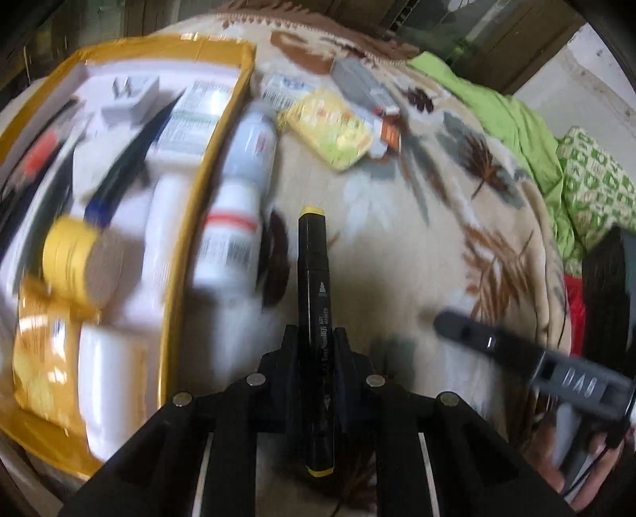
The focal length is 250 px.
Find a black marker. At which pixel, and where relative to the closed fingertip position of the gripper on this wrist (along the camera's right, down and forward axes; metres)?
(314,302), offset (-0.001, -0.018, -0.015)

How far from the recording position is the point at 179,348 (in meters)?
0.102

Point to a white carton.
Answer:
[282,85]

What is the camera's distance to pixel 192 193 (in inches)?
3.65

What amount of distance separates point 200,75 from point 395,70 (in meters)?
0.318

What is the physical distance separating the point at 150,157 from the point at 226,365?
0.367 feet

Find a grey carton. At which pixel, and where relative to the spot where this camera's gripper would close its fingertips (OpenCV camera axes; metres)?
(357, 79), offset (0.042, -0.225, 0.060)

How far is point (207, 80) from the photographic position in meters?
0.162

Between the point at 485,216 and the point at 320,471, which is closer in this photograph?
the point at 320,471

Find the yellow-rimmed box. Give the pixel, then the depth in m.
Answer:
(206,167), 0.099 m

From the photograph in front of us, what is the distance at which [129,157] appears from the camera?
0.086 m

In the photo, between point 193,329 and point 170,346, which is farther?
point 193,329

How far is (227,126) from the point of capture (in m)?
0.113

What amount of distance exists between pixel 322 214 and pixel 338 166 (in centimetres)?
5.3

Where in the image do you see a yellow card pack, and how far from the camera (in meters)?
(333, 127), 0.155 meters

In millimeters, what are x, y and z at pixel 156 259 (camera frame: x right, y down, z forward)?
(-74, -4, 96)

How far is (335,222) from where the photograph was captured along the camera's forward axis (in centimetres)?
16.2

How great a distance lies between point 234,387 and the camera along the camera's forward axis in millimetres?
73

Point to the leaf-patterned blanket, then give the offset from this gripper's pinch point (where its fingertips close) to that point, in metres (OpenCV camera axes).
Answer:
(397, 238), offset (0.063, -0.057, 0.049)

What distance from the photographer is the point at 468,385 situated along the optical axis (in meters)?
0.162

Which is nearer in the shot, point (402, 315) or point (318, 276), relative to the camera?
point (318, 276)

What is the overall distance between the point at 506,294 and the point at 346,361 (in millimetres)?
214

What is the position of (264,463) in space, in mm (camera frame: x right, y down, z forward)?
(-28, 105, 98)
